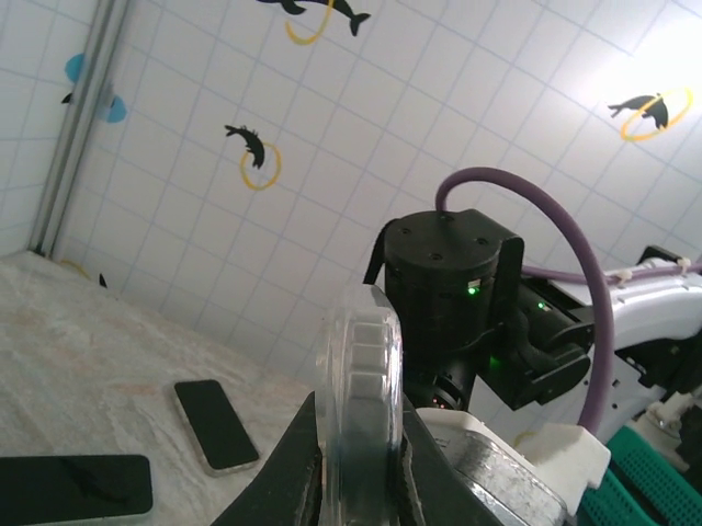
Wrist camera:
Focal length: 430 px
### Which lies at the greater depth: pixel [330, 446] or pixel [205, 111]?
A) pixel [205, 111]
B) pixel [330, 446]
A) pixel [205, 111]

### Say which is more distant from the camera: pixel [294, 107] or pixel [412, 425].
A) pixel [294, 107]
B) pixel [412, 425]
A) pixel [294, 107]

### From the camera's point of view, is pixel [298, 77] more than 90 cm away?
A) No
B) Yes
A) No

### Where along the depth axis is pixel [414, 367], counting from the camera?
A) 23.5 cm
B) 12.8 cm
A) 23.5 cm

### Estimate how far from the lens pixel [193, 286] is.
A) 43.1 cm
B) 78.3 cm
B) 78.3 cm

